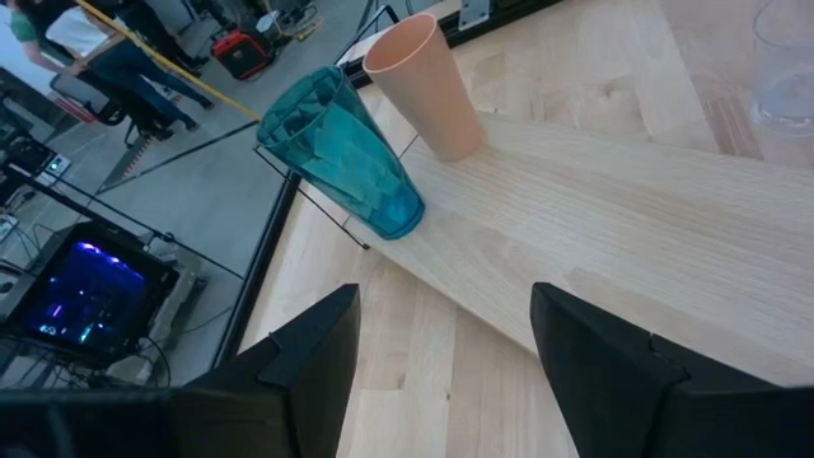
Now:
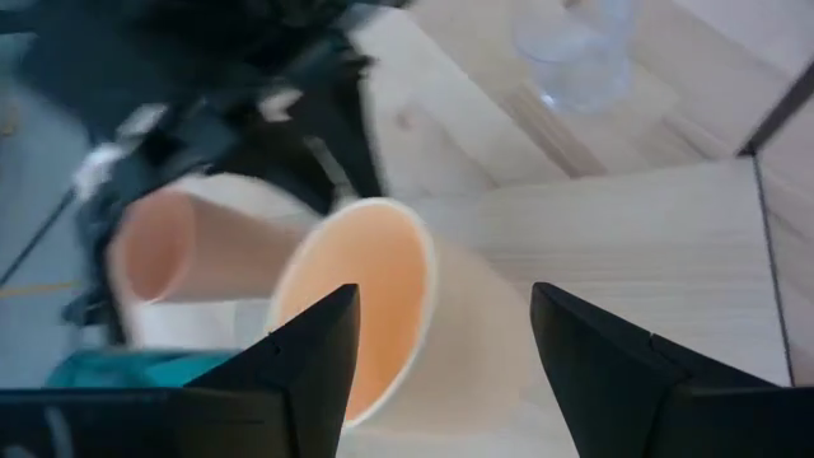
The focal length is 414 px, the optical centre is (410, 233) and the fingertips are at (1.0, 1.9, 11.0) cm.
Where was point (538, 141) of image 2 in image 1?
[719, 139]
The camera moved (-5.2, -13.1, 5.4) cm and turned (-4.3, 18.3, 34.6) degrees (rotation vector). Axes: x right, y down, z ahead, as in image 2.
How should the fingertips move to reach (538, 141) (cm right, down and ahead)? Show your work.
In image 1: (719, 139)
Lens distortion: small
Without the rotation = (719, 139) rotated by (4.3, -18.3, -34.6) degrees = (461, 15)
Parallax in y = 15 − 141 = -126 px
Pixels from centre = 15 − 233 = -218 px
Depth = (focal length × move down − pixels from centre × move ahead) ÷ parallax = (414 × (-13.1) − (-218) × 5.4) ÷ (-126) = (-5423.4 − (-1177.2)) ÷ (-126) = -4246.2 ÷ (-126) = 33.7 cm
Right of the camera = (x − centre x) × depth ÷ focal length = (538 − 410) × 33.7 ÷ 414 = 10.4 cm
Down from the camera = (y − centre y) × depth ÷ focal length = (141 − 233) × 33.7 ÷ 414 = -7.5 cm
From the fingertips = (right, down, depth) − fingertips = (10.4, -7.5, 33.7) − (1.0, 1.9, 11.0) = (9.4, -9.4, 22.7) cm
Would the fingertips close on that exact spot? no
